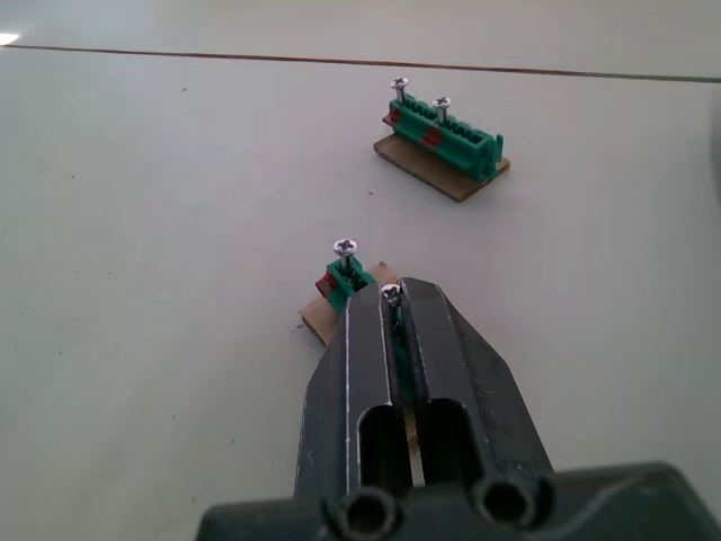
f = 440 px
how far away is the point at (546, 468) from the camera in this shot ~6.0 cm
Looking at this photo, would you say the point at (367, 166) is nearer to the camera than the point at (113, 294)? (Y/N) N
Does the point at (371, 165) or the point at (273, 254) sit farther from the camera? the point at (371, 165)
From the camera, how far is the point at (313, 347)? ~13.5 cm
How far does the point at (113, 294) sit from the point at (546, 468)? ~15.3 cm
